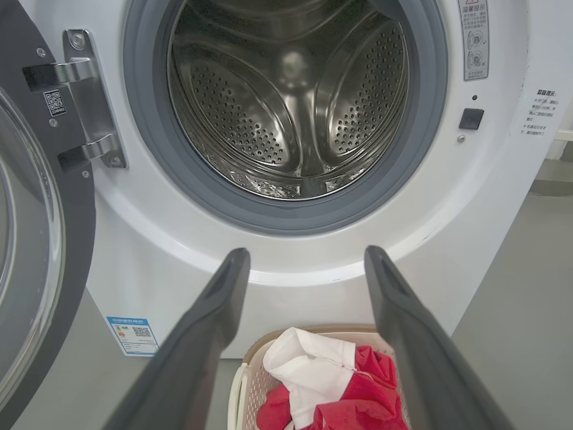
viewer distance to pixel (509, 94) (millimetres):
285
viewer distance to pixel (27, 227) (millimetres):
241
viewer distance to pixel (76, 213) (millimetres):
298
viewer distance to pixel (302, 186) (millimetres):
405
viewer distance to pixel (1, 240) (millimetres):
231
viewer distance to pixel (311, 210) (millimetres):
397
